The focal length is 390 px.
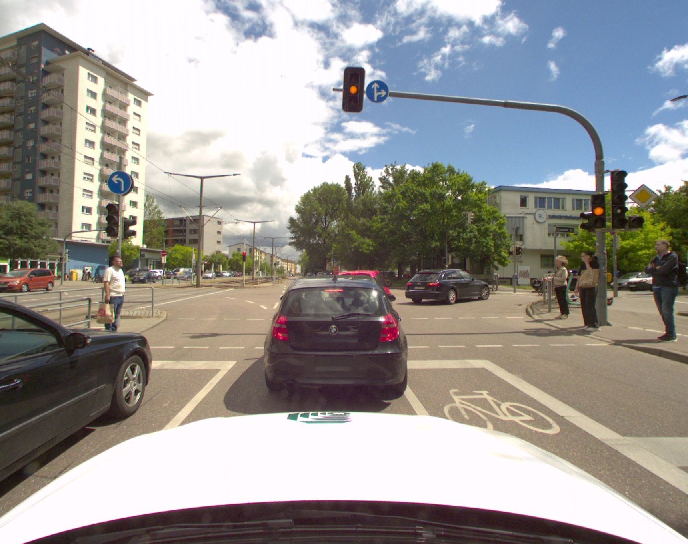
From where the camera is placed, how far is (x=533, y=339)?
827cm

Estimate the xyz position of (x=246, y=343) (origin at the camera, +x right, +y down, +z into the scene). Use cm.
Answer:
(-199, 142, 770)

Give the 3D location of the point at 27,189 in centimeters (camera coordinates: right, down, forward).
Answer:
(-5231, -1339, 5973)

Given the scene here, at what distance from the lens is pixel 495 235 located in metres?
38.3

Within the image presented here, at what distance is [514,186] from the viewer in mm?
43321

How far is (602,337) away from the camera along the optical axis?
8265 millimetres

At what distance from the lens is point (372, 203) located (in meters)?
49.4

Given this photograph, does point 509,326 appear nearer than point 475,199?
Yes

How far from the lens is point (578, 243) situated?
41726 millimetres

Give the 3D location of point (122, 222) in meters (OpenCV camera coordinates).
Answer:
(-39.85, -8.70, 66.41)

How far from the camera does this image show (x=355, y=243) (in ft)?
150

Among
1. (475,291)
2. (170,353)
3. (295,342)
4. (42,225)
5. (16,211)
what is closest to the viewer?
(295,342)

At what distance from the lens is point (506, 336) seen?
8.57 metres

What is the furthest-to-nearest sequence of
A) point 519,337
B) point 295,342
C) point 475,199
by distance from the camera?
point 475,199, point 519,337, point 295,342

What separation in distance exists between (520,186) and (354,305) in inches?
1734

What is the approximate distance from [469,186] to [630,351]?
31469 mm

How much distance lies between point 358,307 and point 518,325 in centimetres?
708

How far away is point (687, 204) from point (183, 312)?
2549 centimetres

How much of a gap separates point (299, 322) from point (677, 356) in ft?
20.2

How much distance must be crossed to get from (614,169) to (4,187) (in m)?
81.7

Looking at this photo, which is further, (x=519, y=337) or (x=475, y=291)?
(x=475, y=291)

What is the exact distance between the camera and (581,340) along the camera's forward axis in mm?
8051

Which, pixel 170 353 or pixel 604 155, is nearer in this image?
pixel 170 353
